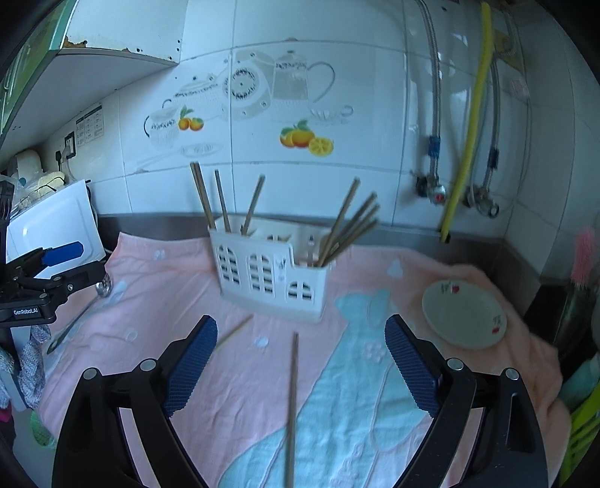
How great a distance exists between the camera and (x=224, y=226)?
38.2 centimetres

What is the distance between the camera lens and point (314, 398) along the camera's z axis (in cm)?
25.5

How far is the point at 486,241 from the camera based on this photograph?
40.6 cm

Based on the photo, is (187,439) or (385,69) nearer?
(187,439)

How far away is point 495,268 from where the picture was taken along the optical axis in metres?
0.42

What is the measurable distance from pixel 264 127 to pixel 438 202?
0.34 metres

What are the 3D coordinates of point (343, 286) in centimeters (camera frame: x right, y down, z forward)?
(8.8, 6.3, 45.5)

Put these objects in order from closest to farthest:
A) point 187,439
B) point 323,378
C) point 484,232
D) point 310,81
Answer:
point 187,439
point 323,378
point 310,81
point 484,232

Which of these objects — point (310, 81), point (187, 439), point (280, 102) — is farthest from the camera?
point (280, 102)

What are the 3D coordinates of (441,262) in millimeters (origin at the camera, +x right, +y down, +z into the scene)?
(313, 15, 439)

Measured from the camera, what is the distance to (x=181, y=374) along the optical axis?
69 mm

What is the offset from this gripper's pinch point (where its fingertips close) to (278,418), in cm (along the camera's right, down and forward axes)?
(-2.6, 16.1, 9.9)

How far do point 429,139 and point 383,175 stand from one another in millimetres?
123

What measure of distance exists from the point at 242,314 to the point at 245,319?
14 millimetres

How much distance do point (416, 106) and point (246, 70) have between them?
1.056 feet

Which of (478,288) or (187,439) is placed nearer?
(187,439)

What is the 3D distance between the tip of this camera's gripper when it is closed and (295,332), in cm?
24.0

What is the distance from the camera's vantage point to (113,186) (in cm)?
47.5

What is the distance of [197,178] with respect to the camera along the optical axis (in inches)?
11.84

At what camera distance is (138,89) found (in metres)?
0.34

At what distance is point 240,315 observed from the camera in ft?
1.24

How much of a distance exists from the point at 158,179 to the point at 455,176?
662mm

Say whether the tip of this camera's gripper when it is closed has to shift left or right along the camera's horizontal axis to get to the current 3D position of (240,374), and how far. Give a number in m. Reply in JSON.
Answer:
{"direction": "left", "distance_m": 0.082}

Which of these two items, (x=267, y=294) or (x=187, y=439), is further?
(x=267, y=294)

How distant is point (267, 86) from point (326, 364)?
0.48 m

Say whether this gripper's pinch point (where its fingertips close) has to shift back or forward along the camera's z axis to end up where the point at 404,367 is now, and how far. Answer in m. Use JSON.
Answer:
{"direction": "back", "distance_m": 0.046}

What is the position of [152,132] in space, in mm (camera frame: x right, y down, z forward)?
(-336, -281, 395)
